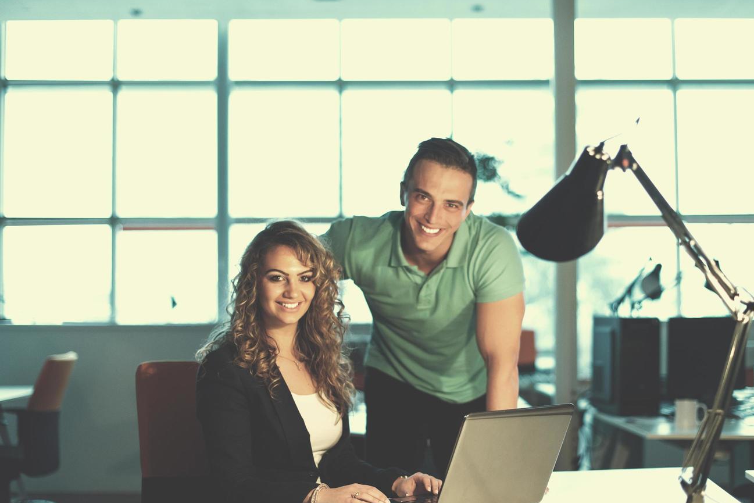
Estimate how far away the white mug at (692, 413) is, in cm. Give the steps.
Edges: (674, 410), (707, 410)
True span ≈ 13.5 cm
Apparent span = 707 − 674 = 33 px
Focal length ≈ 770 px
Depth = focal length × true span ÷ apparent span = 770 × 13.5 ÷ 33 = 315.0 cm
